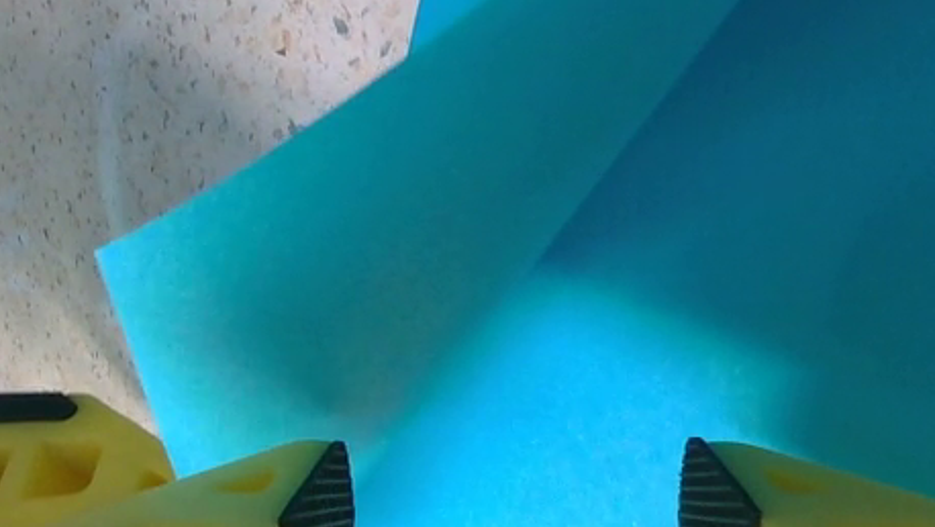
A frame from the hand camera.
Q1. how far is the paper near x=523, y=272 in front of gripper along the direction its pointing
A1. 3 centimeters

